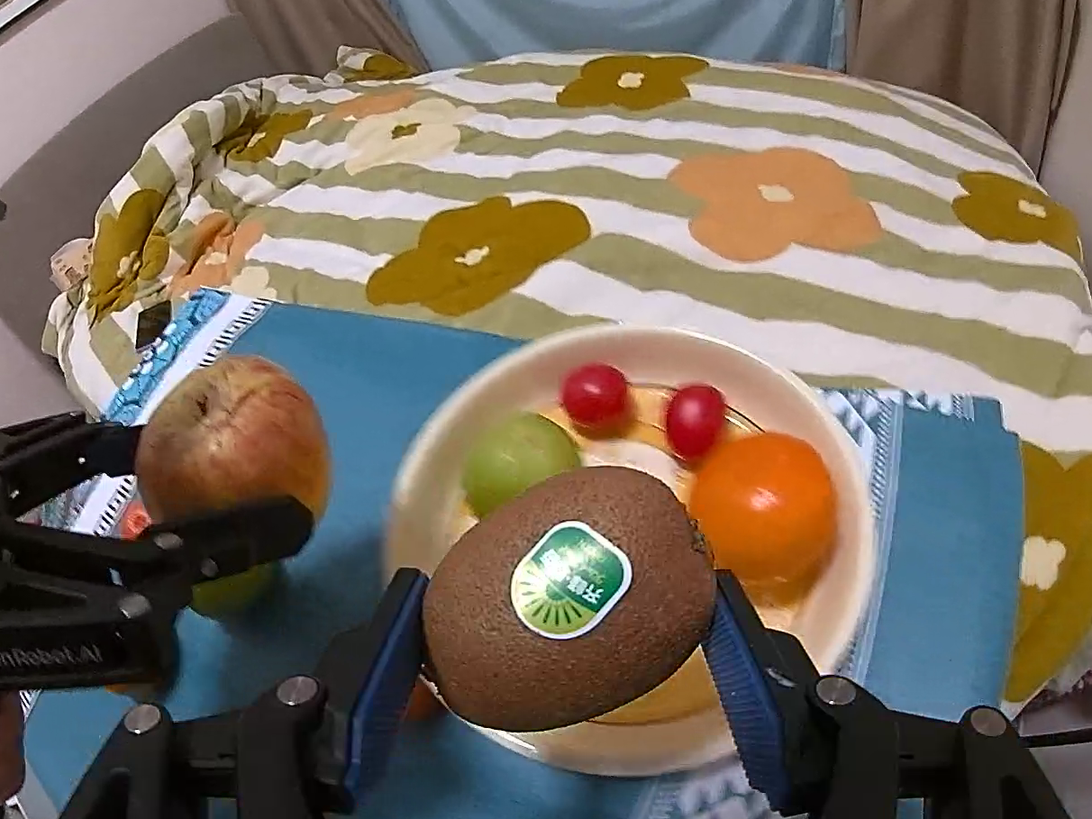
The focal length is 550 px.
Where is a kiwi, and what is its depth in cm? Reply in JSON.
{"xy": [577, 593], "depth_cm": 9.3}
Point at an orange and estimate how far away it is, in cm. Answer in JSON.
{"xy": [763, 495], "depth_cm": 18.7}
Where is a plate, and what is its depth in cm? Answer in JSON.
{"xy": [662, 358], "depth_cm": 26.8}
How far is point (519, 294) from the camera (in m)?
0.605
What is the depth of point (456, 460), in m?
0.260
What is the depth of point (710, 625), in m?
0.103
